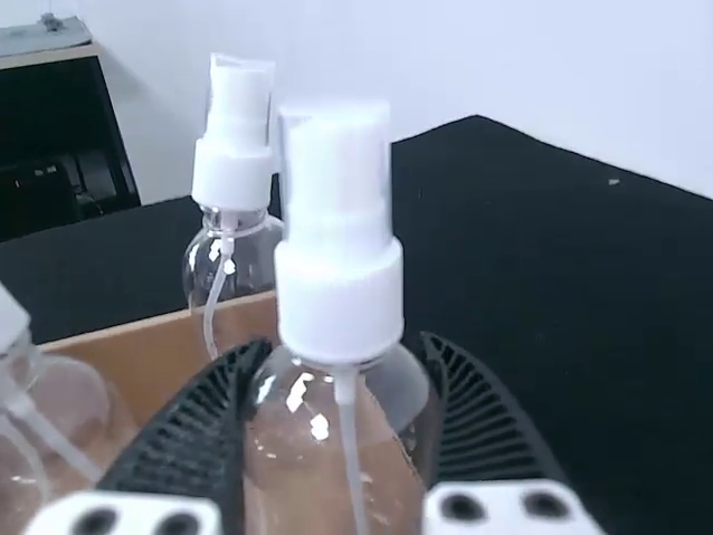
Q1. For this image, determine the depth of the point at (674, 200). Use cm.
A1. 36.4 centimeters.

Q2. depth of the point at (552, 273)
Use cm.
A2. 30.1 centimeters.

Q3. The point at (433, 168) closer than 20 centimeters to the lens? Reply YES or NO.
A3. NO.

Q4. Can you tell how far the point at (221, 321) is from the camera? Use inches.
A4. 6.1 inches.

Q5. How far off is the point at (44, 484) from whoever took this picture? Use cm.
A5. 10.3 centimeters.

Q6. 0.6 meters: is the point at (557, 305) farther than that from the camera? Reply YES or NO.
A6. NO.

